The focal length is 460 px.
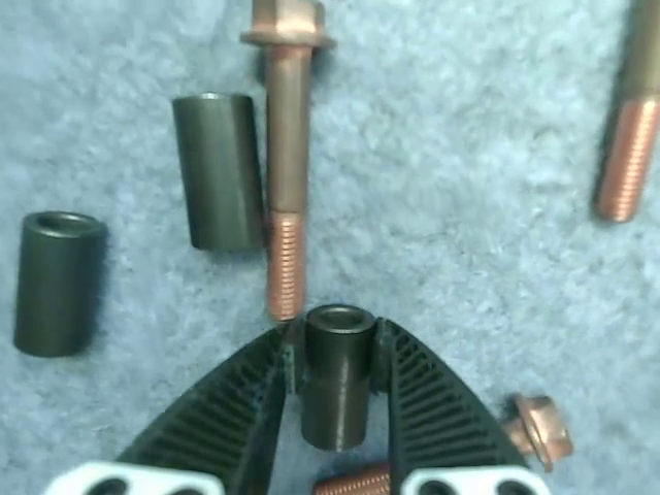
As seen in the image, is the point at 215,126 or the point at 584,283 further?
the point at 584,283

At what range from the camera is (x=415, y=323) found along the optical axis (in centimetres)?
12.5

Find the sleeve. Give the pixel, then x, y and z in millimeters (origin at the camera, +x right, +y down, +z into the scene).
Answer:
(337,396), at (-1, 35, 109)

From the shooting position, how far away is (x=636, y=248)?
116 millimetres

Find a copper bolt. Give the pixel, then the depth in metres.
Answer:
[287, 155], 0.104 metres

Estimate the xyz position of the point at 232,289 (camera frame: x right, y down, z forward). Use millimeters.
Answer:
(-29, 11, 125)

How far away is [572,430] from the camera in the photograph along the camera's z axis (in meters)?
0.132

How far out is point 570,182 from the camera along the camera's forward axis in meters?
0.113

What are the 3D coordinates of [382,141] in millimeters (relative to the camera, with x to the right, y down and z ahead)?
(10, -26, 112)

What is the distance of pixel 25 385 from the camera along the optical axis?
0.449 ft

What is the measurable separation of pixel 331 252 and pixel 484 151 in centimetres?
4.5

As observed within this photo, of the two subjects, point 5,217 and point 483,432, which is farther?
point 5,217

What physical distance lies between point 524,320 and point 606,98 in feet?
0.188

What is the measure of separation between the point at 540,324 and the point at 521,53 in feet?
0.222

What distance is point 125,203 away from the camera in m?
0.120

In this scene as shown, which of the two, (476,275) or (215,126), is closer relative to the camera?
(215,126)

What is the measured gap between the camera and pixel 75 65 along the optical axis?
11.1cm

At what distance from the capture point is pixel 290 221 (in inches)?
4.33

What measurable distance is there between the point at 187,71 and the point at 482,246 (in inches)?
3.28
